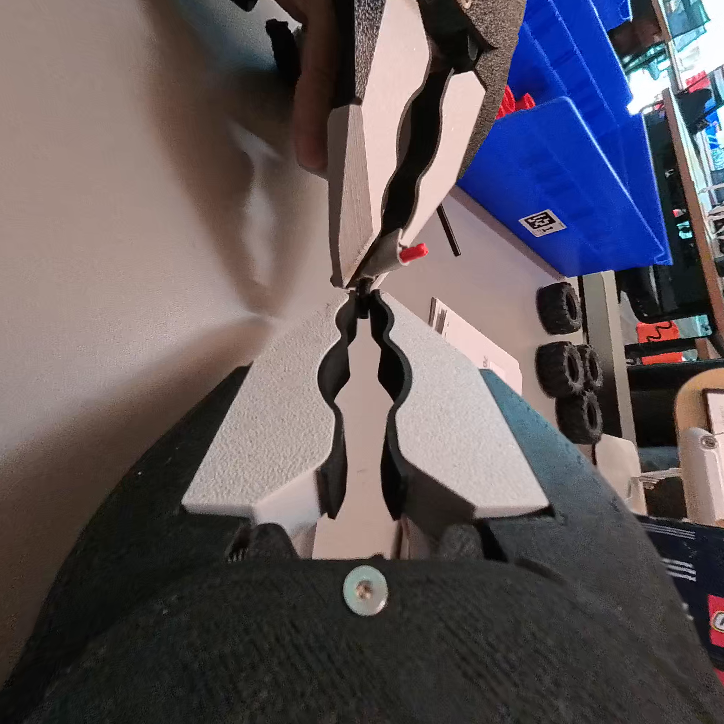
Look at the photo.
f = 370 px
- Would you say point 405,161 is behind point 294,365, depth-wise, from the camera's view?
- yes
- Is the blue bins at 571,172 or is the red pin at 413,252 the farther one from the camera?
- the blue bins
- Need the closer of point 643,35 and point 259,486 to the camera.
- point 259,486
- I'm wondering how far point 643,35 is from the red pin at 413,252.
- about 3744 millimeters
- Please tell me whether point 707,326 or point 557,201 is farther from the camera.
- point 707,326
